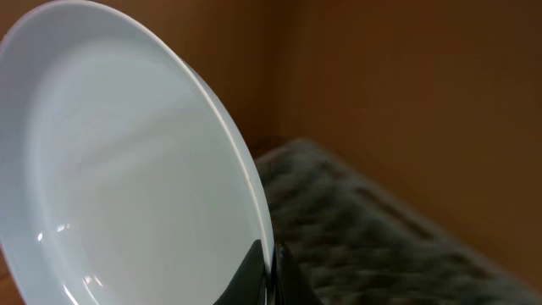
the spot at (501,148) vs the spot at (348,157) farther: the spot at (348,157)
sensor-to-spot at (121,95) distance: 13.8 cm
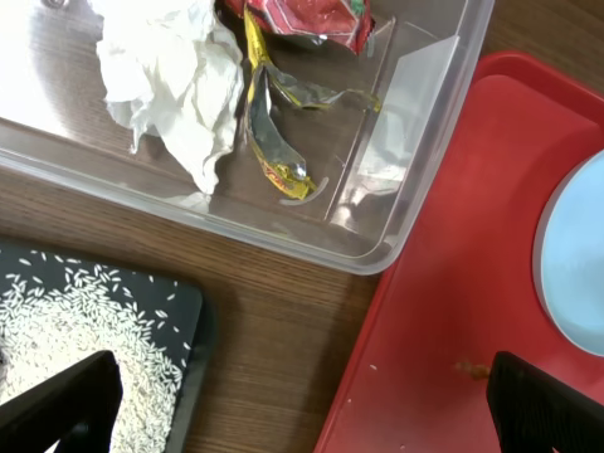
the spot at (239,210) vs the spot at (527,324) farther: the spot at (527,324)
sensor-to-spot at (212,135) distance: 24.8 cm
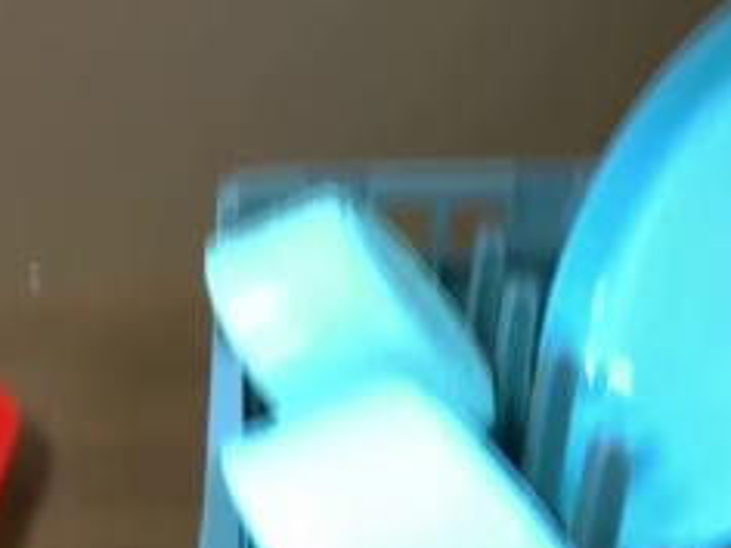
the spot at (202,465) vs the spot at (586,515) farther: the spot at (202,465)
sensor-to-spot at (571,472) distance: 36.4 cm
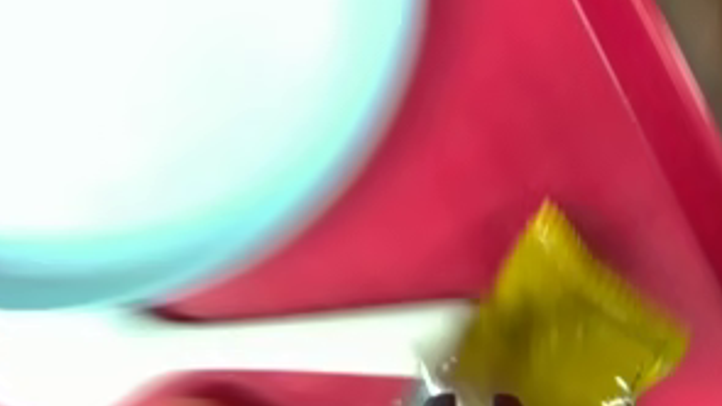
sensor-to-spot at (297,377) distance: 22.7 cm
